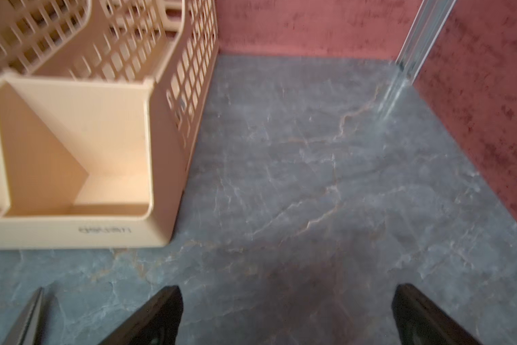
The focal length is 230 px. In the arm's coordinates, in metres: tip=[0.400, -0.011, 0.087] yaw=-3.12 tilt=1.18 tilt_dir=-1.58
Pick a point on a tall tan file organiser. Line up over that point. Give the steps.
Tall tan file organiser: pixel (67, 145)
Where the gripper would land: (277, 332)
Offset right in the picture ≈ -0.161 m
Offset up in the picture ≈ 0.097 m
Picture right, in the arm's axes = (cos(yaw), sin(yaw)) = (cos(-3.12), sin(-3.12)) = (-1.000, -0.022)
Picture up, in the arm's axes = (-sin(yaw), cos(yaw)) = (0.022, -1.000)
Move = offset right × picture right + offset up × picture up = -0.161 × (-1.000, -0.022) + 0.097 × (0.022, -1.000) = (0.163, -0.093) m
Target = tip + move = (0.400, -0.011) + (0.163, -0.093) = (0.563, -0.104) m
Distance to move = √(0.163² + (-0.093)²) = 0.188 m
Already lined up (within 0.02 m)? 0.188 ≥ 0.02, so no
